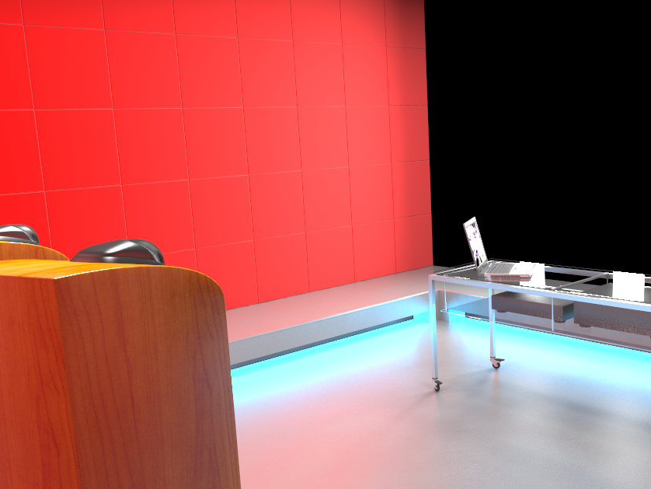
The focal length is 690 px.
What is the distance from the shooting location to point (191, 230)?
4980 mm

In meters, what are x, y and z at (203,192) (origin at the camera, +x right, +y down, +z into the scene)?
(-0.88, -0.38, 5.02)

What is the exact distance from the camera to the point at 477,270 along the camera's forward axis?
3.62m

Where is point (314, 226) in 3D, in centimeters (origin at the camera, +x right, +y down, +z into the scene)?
(-9, -15, 567)

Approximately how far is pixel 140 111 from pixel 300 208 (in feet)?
4.91

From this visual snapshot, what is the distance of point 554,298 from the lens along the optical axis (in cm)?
356

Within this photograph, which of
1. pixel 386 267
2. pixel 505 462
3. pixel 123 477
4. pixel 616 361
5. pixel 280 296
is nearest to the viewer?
pixel 123 477

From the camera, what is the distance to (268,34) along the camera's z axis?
5.27 m

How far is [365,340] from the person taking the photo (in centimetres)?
507

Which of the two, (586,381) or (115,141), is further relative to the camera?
(115,141)

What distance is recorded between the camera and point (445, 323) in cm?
539

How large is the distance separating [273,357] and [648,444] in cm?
248

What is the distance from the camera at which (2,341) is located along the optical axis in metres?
0.67

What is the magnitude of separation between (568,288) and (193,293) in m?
2.79

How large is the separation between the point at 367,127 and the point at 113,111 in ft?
7.38

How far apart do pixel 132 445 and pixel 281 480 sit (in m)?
2.41

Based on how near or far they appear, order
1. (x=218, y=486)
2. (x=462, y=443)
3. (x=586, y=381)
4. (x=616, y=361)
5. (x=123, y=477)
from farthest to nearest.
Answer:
(x=616, y=361)
(x=586, y=381)
(x=462, y=443)
(x=218, y=486)
(x=123, y=477)

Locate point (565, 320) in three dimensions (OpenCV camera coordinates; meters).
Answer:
(1.21, 0.38, 3.46)

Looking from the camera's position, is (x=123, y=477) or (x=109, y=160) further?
(x=109, y=160)

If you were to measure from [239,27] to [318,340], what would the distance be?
7.73 feet

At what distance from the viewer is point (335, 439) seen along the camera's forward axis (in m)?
3.35

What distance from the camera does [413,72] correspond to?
6255mm

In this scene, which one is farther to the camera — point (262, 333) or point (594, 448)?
point (262, 333)
